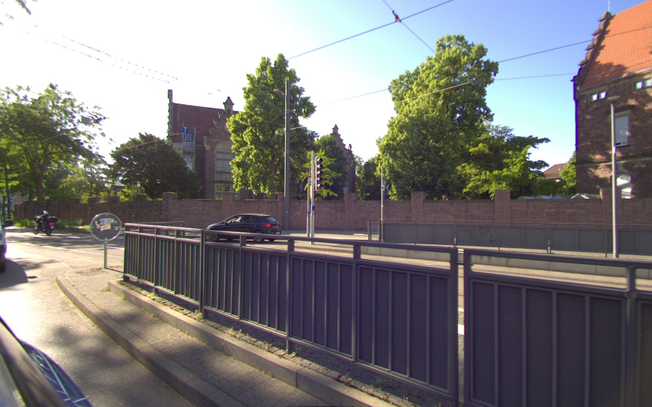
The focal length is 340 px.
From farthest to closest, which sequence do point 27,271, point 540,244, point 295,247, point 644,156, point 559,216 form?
point 644,156
point 559,216
point 295,247
point 540,244
point 27,271

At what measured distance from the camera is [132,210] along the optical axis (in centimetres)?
2814

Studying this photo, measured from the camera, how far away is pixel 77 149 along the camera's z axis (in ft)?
99.4

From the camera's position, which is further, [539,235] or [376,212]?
[376,212]

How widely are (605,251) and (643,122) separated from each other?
80.9 feet

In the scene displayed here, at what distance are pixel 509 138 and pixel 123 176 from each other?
39.0 m

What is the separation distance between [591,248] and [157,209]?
25.9 m

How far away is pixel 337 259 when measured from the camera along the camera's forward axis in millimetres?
11309

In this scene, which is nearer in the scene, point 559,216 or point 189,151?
point 559,216

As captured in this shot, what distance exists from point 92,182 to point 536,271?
222ft

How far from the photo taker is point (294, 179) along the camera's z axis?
33.2 meters

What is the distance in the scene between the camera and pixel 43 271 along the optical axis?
28.0ft

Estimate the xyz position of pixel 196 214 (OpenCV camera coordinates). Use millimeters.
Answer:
(-9094, 827, 24661)

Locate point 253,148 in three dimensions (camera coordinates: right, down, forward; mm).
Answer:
(-5733, -4468, 28975)

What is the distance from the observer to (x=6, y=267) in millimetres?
9594

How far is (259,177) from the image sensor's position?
110 ft

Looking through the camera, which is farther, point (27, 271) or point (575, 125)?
point (575, 125)

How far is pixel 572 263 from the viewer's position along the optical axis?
8.74 m

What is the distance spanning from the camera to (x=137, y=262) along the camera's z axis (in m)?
10.3

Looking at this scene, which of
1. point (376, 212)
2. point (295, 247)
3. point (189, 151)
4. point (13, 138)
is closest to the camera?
point (295, 247)

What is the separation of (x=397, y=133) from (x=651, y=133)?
66.1 feet

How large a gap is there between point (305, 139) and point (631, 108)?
26530mm

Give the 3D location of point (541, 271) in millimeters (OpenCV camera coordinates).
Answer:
(5718, 1736, 8773)
